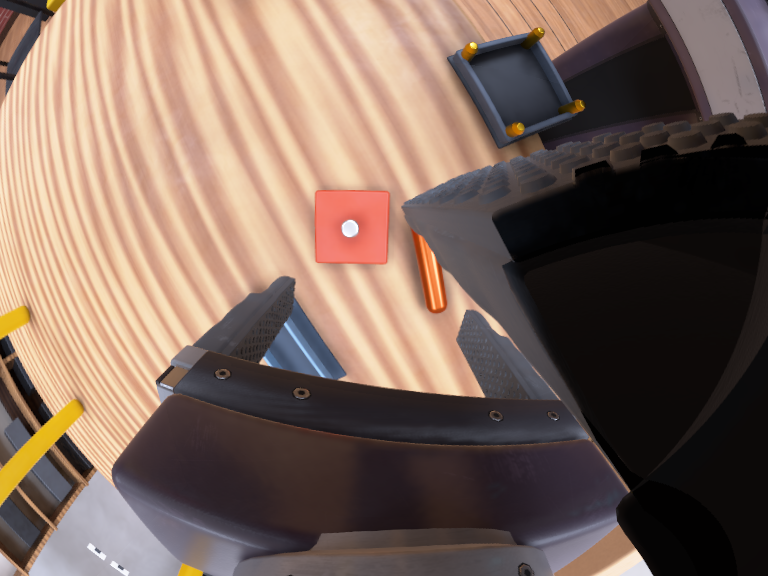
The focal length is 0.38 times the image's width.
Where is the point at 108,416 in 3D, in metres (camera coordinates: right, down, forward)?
(-0.691, 0.322, 0.446)

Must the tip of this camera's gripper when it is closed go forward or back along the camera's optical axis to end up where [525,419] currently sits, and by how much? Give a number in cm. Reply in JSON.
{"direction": "back", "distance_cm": 11.7}

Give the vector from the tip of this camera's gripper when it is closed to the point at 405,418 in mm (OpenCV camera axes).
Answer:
(8, 16, -122)

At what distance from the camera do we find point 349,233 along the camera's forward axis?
1.067 feet

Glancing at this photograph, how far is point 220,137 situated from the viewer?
12.02 inches

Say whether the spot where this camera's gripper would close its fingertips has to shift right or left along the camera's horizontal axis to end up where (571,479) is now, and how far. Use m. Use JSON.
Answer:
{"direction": "right", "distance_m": 0.045}

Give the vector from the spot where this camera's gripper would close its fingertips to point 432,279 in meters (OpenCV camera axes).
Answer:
(0.060, -0.025, 0.157)

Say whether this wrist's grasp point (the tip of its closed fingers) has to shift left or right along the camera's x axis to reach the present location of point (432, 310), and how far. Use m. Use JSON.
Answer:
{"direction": "right", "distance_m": 0.063}

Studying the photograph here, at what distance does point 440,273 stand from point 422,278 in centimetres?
2.3

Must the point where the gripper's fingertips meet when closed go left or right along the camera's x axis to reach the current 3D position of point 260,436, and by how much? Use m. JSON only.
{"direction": "left", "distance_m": 0.021}

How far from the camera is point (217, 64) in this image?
271 millimetres

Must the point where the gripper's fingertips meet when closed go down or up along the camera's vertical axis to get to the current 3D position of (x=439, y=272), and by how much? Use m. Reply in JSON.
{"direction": "up", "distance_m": 0.033}

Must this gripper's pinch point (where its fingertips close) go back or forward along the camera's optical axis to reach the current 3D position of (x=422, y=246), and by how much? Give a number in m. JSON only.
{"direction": "forward", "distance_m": 0.146}

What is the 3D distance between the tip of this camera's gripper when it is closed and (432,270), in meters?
0.169

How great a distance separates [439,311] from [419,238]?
3.71 inches

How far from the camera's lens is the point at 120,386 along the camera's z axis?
0.416 metres

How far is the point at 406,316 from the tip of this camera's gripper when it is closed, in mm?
204

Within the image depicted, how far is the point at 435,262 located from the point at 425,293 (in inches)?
1.62

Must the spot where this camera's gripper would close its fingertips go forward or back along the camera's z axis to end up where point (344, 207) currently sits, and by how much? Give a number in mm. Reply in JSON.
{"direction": "forward", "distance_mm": 149}

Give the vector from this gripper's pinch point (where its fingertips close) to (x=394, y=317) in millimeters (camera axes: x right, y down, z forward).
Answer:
(17, 24, 200)
